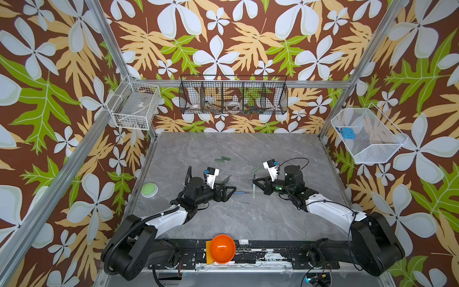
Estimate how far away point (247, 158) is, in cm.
111.0
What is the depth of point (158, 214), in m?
0.520
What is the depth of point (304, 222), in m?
0.859
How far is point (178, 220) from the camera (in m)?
0.596
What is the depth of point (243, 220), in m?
0.868
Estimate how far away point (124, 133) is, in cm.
92.7
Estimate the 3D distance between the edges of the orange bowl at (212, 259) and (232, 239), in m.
0.112
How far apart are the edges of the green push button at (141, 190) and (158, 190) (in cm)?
9.5
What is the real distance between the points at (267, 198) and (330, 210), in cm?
42.4
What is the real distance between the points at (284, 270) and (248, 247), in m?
0.169
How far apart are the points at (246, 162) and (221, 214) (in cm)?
35.4
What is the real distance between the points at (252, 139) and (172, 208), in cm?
76.4
